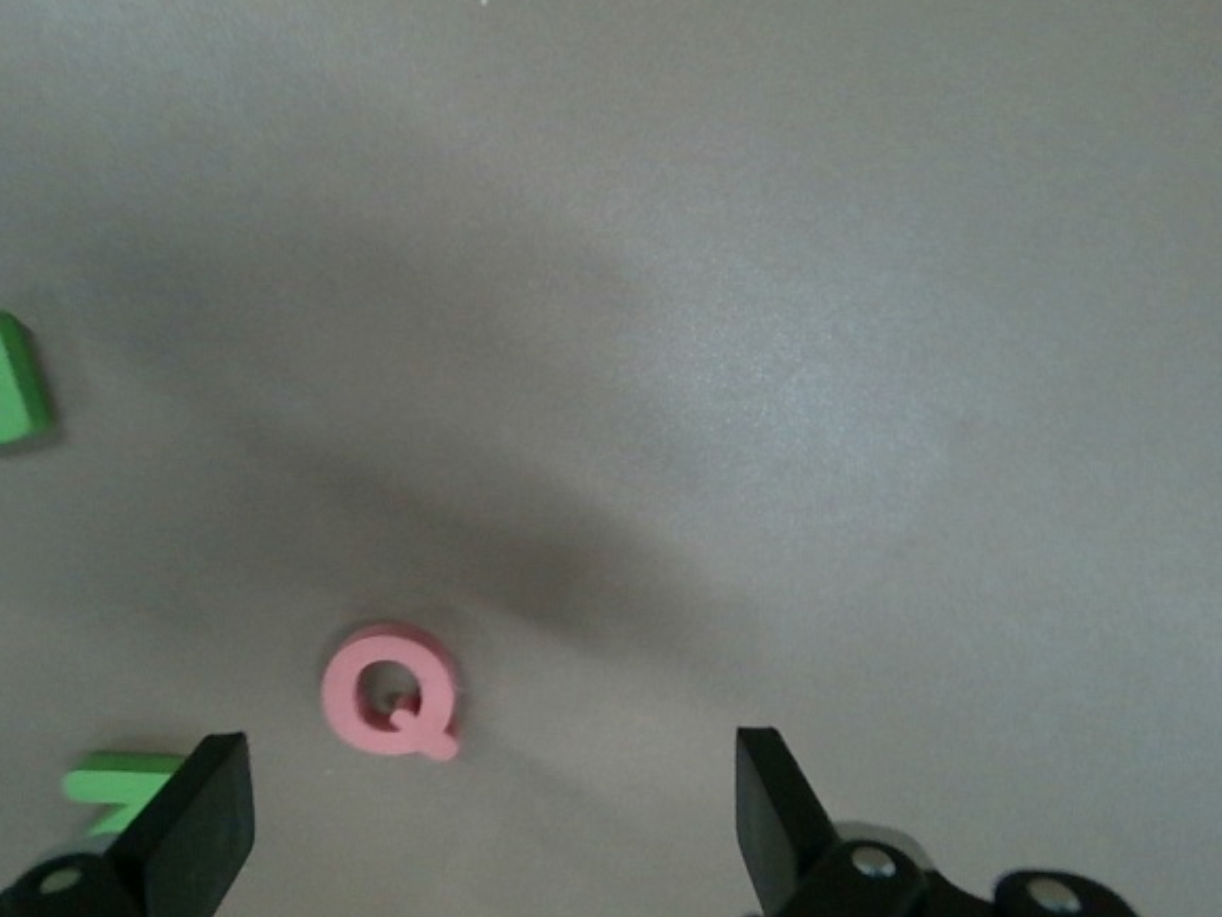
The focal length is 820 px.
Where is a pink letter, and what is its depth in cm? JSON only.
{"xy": [419, 724], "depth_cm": 20.6}
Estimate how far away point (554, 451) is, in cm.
20.1
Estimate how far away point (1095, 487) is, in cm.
20.1
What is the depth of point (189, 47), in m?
0.188
